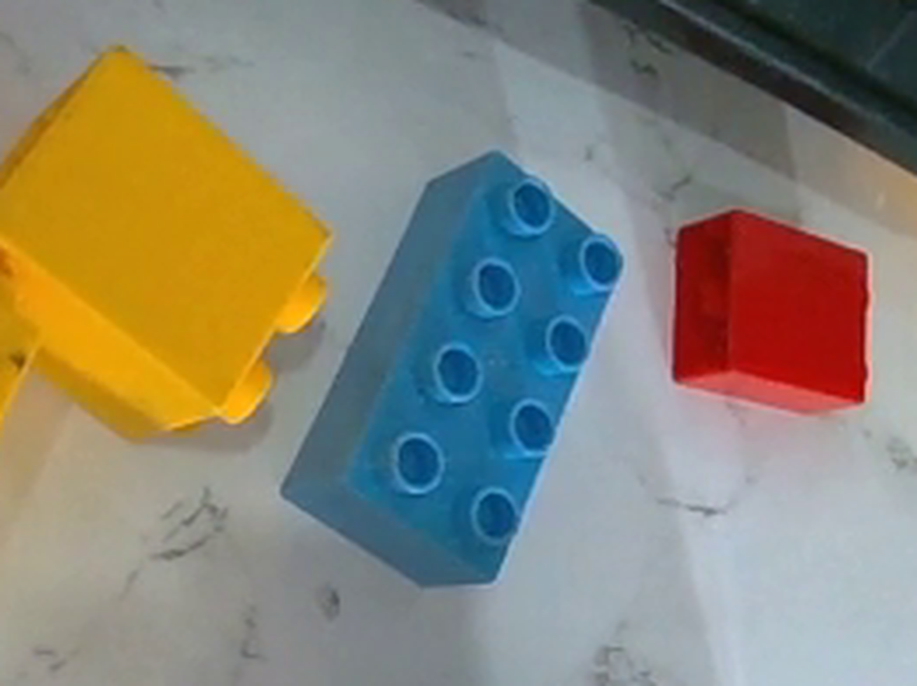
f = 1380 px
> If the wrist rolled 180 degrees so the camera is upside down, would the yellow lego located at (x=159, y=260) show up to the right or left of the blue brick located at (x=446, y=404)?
Right.
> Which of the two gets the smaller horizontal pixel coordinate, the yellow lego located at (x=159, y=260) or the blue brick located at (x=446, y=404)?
The yellow lego.
